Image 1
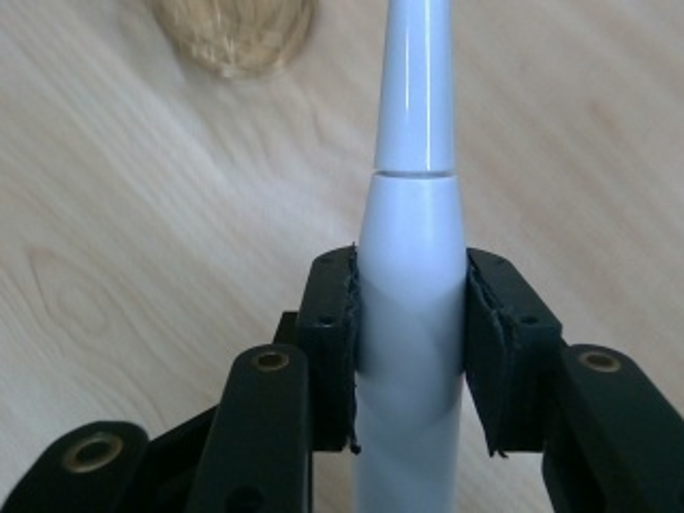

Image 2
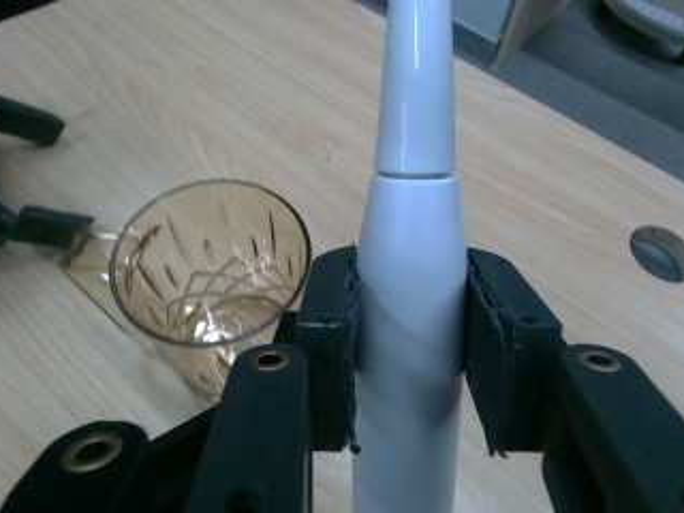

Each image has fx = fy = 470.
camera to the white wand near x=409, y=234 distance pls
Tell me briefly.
Approximately 0.085 m.
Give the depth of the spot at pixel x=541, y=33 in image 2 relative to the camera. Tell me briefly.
Maybe 1.487 m.
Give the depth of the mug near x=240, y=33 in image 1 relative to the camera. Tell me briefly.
About 0.181 m.
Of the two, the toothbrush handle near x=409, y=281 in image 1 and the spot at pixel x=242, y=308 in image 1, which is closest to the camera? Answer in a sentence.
That would be the toothbrush handle near x=409, y=281 in image 1.
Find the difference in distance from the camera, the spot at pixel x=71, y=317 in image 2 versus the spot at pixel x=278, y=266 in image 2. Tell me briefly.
Something like 0.037 m.
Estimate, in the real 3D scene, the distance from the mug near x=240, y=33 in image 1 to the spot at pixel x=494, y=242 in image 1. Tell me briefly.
~0.134 m
